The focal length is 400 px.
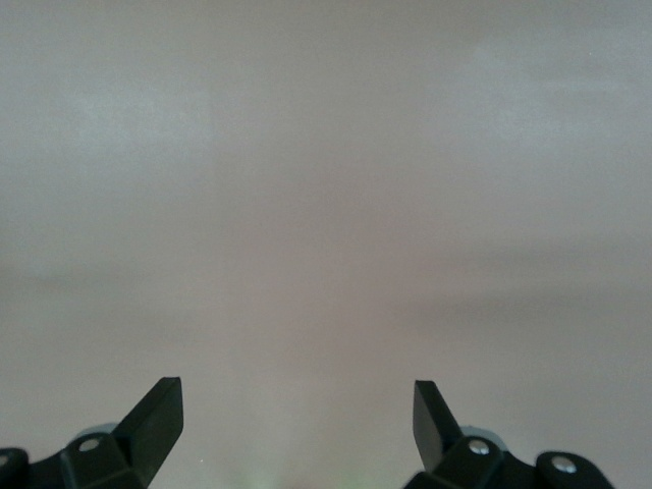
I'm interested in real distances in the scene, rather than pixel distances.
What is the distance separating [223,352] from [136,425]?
1.663 ft

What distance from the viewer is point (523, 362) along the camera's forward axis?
0.599 m

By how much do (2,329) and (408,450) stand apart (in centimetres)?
65.7

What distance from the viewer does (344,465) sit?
2.088 ft

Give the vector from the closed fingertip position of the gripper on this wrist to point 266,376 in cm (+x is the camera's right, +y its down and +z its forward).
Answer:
(-8.5, 14.1, 44.4)

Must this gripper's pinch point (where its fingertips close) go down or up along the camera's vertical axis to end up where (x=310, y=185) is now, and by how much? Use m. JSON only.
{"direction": "up", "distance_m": 0.144}

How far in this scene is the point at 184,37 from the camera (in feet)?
1.693

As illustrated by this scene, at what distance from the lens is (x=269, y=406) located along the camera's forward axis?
617 mm

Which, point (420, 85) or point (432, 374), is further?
point (432, 374)

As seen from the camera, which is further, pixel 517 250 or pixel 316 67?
pixel 517 250

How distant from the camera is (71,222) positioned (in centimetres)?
56.4

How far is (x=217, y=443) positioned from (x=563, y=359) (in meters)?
0.559

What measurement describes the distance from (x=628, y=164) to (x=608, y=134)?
0.167 feet

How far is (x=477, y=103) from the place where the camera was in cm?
52.9

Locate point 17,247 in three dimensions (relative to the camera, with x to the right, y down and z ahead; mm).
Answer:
(-454, 1, 571)

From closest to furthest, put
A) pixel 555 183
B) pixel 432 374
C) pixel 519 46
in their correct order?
pixel 519 46 < pixel 555 183 < pixel 432 374

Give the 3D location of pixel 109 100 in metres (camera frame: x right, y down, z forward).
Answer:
(-0.298, -0.198, 0.532)

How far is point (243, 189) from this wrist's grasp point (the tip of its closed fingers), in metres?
0.428

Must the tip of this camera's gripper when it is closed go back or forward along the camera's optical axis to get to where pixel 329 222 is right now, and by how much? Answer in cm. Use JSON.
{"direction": "forward", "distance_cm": 39.8}

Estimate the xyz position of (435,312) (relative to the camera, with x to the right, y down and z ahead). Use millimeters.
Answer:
(159, 98, 585)

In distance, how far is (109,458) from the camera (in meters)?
0.103

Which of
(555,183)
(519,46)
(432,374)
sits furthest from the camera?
(432,374)

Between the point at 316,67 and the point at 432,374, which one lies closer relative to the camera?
the point at 316,67

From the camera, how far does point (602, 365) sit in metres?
0.598

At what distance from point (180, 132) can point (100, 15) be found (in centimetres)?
17.8

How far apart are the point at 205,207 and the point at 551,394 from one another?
0.598m

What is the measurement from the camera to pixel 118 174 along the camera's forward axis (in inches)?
21.68
